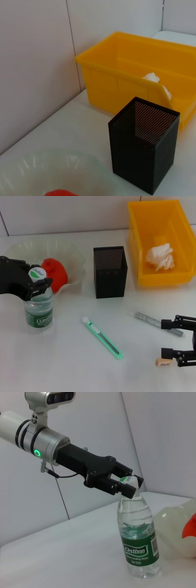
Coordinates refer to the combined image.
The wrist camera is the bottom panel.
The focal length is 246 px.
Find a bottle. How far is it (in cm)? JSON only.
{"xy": [138, 543], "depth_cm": 41.3}
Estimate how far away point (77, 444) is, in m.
0.910
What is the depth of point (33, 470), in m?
0.870
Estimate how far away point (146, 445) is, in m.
0.895
